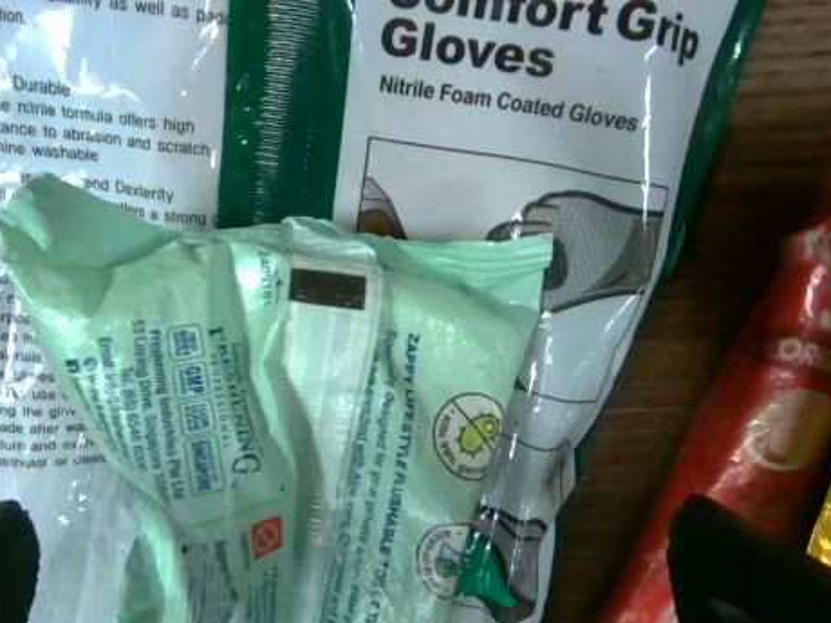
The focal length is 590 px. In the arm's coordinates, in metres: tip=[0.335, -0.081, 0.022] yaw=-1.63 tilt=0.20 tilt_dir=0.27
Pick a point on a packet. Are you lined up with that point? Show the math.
Packet: pixel (808, 344)
Spot straight below the gripper: (360, 533)
Error right in the image ~ 0.082 m
Error up in the image ~ 0.027 m
Image right, in the arm's axes = (cos(yaw), sin(yaw)) = (cos(-1.63), sin(-1.63)) = (-0.059, -0.998)
Image up, in the arm's axes = (-sin(yaw), cos(yaw)) = (0.998, -0.059)
Move = error right * image right + error up * image up = 0.082 * (-0.059, -0.998) + 0.027 * (0.998, -0.059) = (0.022, -0.083) m
Goal = tip + move = (0.335, -0.081) + (0.022, -0.083) = (0.357, -0.164) m
Distance to move = sqrt(0.022**2 + (-0.083)**2) = 0.086 m
Lined up (within 0.02 m)? 0.086 >= 0.02, so no
